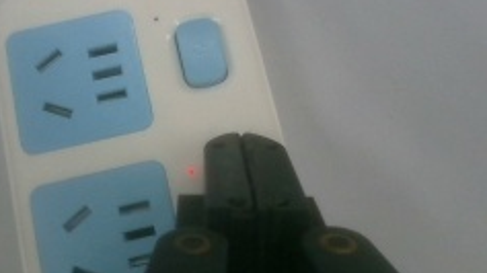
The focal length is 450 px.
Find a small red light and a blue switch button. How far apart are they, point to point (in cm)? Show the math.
Small red light: at (192, 171), depth ≈ 11.1 cm
Blue switch button: at (202, 52), depth ≈ 11.4 cm
Difference in the image plane ≈ 3.0 cm
Depth difference = 11.4 − 11.1 = 0.3 cm
Distance = √(difference in the image plane² + depth difference²) = √(3.0² + 0.3²) = 3.0 cm
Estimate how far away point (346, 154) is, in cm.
14.3
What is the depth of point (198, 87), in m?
0.114
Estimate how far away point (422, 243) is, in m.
0.139
